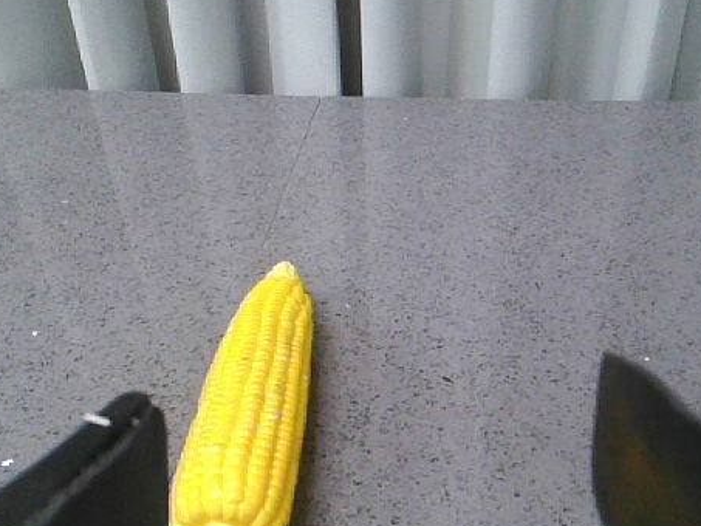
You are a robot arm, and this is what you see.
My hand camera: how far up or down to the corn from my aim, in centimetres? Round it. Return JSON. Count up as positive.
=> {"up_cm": -11}
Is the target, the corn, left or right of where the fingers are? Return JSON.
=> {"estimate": "left"}
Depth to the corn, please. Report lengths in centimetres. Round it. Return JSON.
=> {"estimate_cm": 29}
